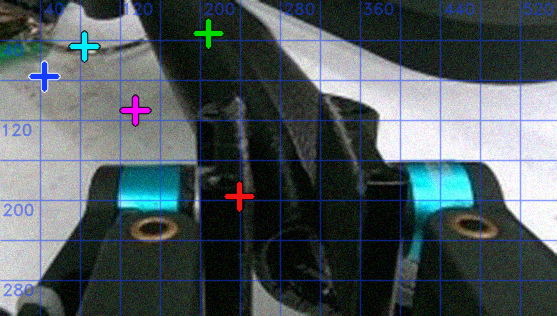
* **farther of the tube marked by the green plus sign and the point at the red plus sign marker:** the tube marked by the green plus sign
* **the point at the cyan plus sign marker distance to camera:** 299 mm
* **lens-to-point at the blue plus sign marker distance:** 281 mm
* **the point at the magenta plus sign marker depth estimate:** 254 mm
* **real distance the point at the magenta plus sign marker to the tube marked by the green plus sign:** 110 mm
